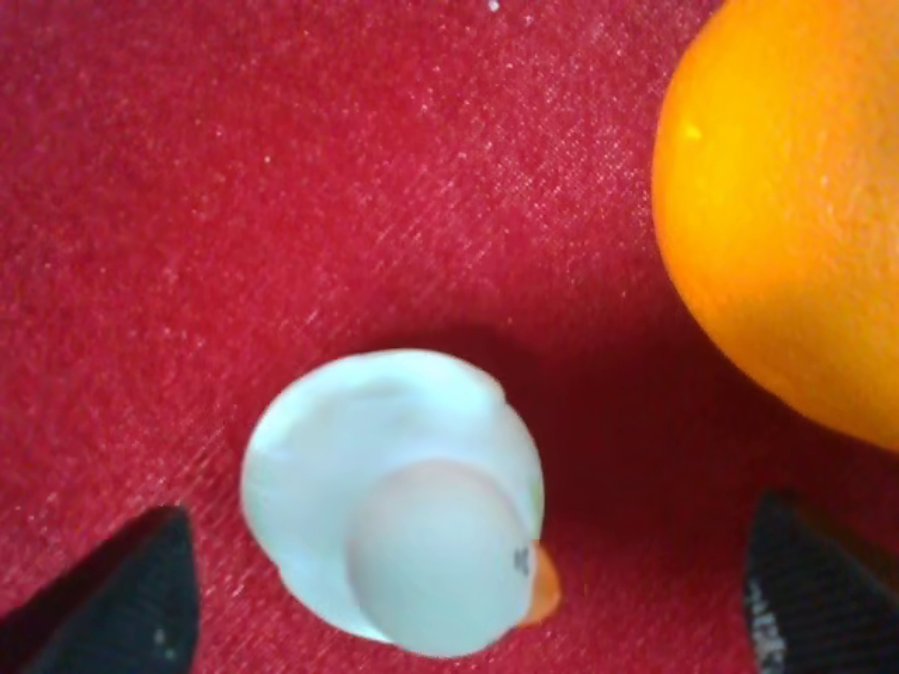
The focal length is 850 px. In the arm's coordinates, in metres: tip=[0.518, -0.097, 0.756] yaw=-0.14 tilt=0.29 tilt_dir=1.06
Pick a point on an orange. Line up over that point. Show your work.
Orange: at (787, 211)
Where the gripper would land: (480, 549)
Offset right in the image ≈ 0.030 m
Offset up in the image ≈ 0.048 m
Image right, in the arm's axes = (cos(yaw), sin(yaw)) = (cos(-0.14), sin(-0.14)) = (0.990, -0.140)
Image up, in the arm's axes = (-sin(yaw), cos(yaw)) = (0.140, 0.990)
Move = offset right × image right + offset up × image up = 0.030 × (0.990, -0.140) + 0.048 × (0.140, 0.990) = (0.036, 0.043) m
Goal = tip + move = (0.518, -0.097) + (0.036, 0.043) = (0.554, -0.054) m
Distance to move = √(0.036² + 0.043²) = 0.056 m
Lined up to begin with (within 0.02 m)? 0.056 ≥ 0.02, so no
